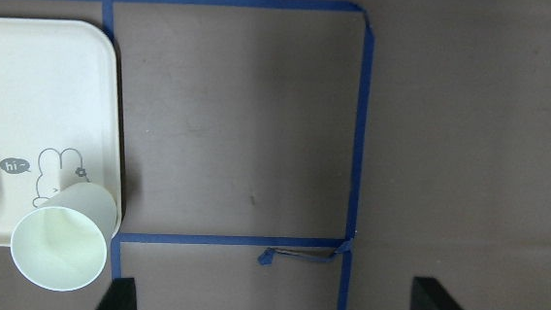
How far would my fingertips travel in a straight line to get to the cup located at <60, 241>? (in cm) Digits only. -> 33.4
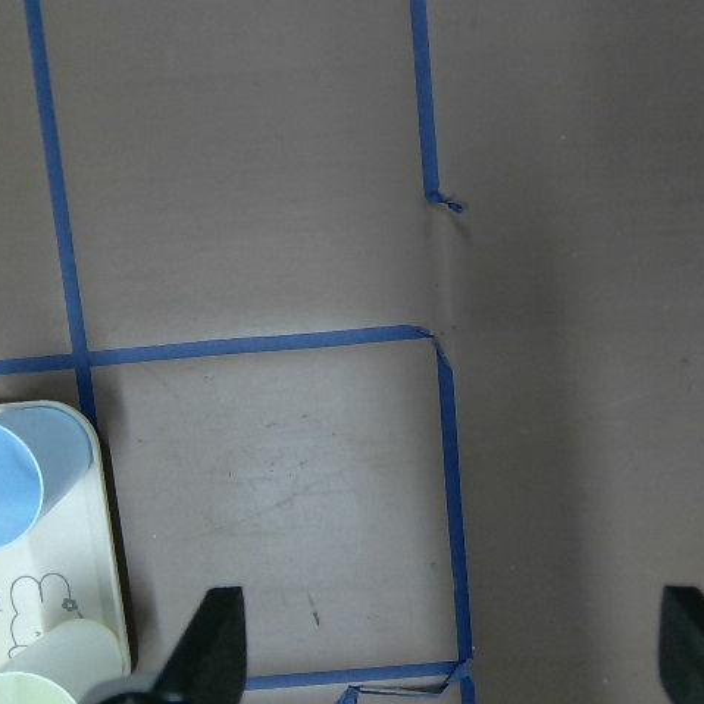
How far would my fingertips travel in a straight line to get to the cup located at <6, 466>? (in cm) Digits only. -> 40.0
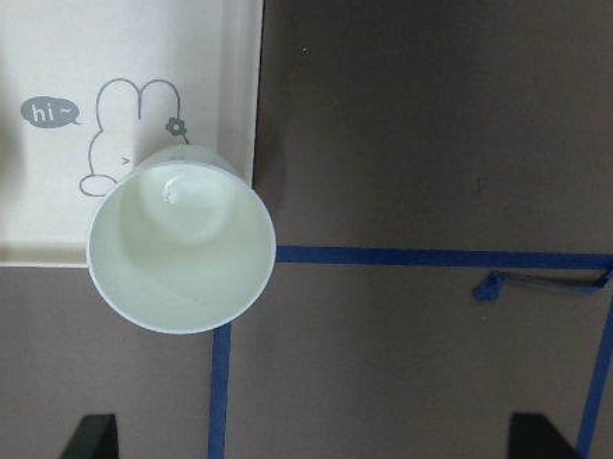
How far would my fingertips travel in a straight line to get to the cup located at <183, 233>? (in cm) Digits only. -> 20.5
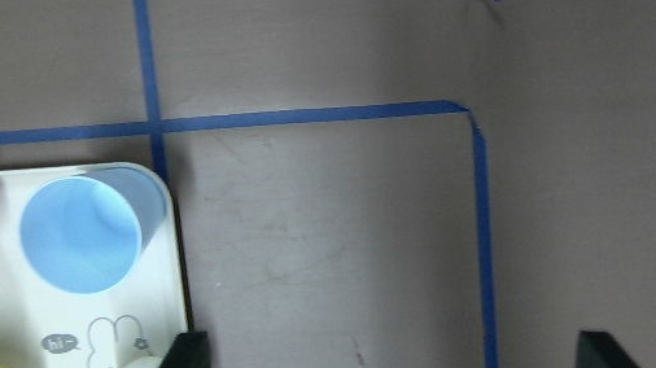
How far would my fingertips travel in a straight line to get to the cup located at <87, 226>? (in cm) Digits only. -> 34.8
